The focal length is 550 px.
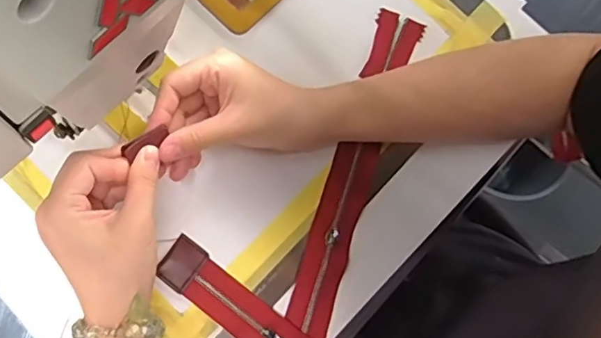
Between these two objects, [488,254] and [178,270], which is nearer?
[178,270]

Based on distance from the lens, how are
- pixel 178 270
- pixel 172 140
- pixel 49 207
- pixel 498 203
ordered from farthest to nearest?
1. pixel 498 203
2. pixel 178 270
3. pixel 172 140
4. pixel 49 207

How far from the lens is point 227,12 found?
16.89 inches

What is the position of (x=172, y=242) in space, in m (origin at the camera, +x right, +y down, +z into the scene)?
(-0.093, 0.053, 0.388)

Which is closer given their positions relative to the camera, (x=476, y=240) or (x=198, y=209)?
(x=198, y=209)

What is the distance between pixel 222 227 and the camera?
40.0 centimetres

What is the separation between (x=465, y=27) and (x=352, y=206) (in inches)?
7.23

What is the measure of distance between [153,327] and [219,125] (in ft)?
0.43

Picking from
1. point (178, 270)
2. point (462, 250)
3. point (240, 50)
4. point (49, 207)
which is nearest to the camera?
point (49, 207)

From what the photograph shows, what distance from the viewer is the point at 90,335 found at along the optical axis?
307 mm

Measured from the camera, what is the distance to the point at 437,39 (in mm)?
473

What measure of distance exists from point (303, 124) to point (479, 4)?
0.702 feet

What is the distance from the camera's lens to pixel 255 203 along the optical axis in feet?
1.33

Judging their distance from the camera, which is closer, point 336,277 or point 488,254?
point 336,277

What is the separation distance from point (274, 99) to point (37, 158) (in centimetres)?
17.7

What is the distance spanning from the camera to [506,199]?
1.14 metres

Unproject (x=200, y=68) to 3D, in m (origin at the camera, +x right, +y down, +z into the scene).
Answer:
(-0.066, -0.066, 0.351)

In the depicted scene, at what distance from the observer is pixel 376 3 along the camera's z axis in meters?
0.46

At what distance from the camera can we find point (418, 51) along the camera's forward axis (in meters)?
0.47

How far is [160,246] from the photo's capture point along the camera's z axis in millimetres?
386

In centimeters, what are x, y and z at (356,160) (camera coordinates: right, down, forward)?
(4.1, -0.7, 43.1)

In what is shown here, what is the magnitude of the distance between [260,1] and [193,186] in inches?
6.34

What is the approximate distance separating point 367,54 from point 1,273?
0.33m
